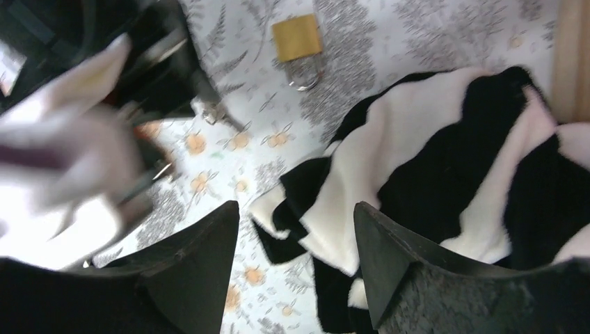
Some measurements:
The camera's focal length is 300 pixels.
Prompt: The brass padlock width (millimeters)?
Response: 37

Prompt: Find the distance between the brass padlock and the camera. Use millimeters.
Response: 246

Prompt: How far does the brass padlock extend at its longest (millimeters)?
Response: 58

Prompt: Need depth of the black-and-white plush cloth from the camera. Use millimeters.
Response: 171

